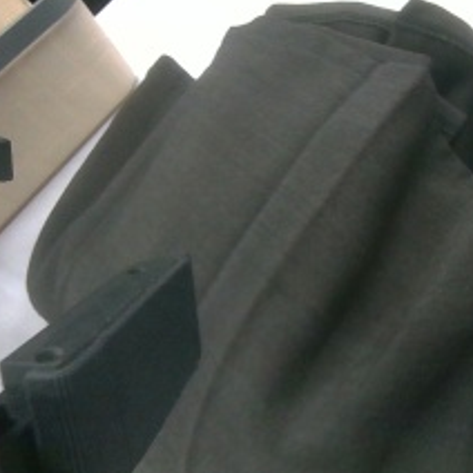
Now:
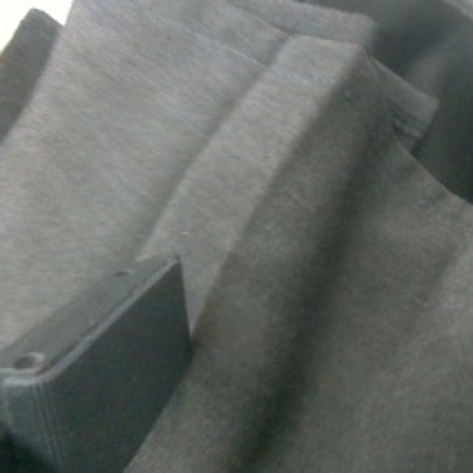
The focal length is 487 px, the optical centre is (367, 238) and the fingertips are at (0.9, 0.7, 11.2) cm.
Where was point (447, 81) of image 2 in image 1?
[472, 105]
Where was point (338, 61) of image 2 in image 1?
[412, 75]
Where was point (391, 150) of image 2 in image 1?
[437, 139]
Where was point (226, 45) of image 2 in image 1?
[341, 66]
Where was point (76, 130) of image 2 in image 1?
[241, 111]
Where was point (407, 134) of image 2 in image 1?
[446, 133]
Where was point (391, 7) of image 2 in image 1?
[438, 57]
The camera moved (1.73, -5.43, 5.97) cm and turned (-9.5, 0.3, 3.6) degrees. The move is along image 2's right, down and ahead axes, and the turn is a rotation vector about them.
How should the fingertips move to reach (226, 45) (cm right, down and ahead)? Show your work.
In image 1: (341, 66)
Lens distortion: small
With the camera's turn undone = (341, 66) rotated by (9.5, -0.3, -3.6) degrees = (322, -29)
Disparity in x = 322 - 226 = 96 px
Pixels from centre = 322 - 367 = -45 px
Depth = (focal length * move right - pixels from centre * move ahead) / disparity = (487 * 1.73 - (-45) * 5.97) / 96 = (842.51 - (-268.65)) / 96 = 1111.16 / 96 = 11.6 cm
Right of the camera = (x - centre x) * depth / focal length = (226 - 367) * 11.6 / 487 = -3.4 cm
Down from the camera = (y - centre y) * depth / focal length = (45 - 238) * 11.6 / 487 = -4.6 cm
From the fingertips = (right, down, depth) - fingertips = (-3.4, -4.6, 11.6) - (0.9, 0.7, 11.2) = (-4.3, -5.3, 0.4) cm
Between the fingers? no
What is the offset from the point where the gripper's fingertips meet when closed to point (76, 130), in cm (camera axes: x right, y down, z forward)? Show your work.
In image 1: (241, 111)
Lens distortion: small
With the camera's turn undone = (241, 111) rotated by (9.5, -0.3, -3.6) degrees = (220, 29)
Disparity in x = 220 - 76 = 144 px
Pixels from centre = 220 - 367 = -147 px
Depth = (focal length * move right - pixels from centre * move ahead) / disparity = (487 * 1.73 - (-147) * 5.97) / 144 = (842.51 - (-877.59)) / 144 = 1720.1 / 144 = 11.9 cm
Right of the camera = (x - centre x) * depth / focal length = (76 - 367) * 11.9 / 487 = -7.1 cm
Down from the camera = (y - centre y) * depth / focal length = (130 - 238) * 11.9 / 487 = -2.6 cm
From the fingertips = (right, down, depth) - fingertips = (-7.1, -2.6, 11.9) - (0.9, 0.7, 11.2) = (-8.0, -3.3, 0.7) cm
Between the fingers? no
